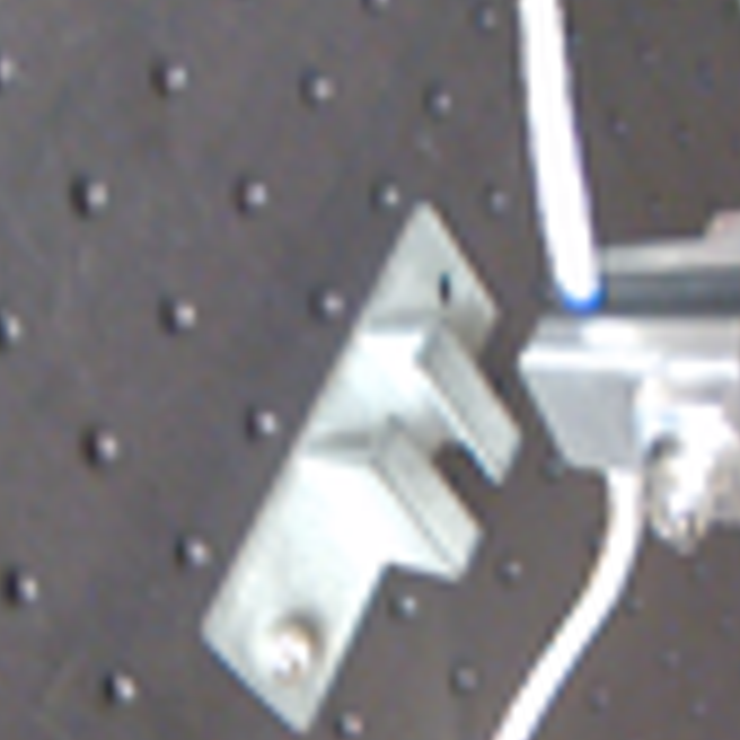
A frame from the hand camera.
Give a pixel on a metal bracket, and its distance along the optical axis in millimeters. Not visible? Then just say "missing".

(383,497), 180mm

Depth estimate for the spot at (312,400), please.

The camera is 198mm from the spot at (312,400).

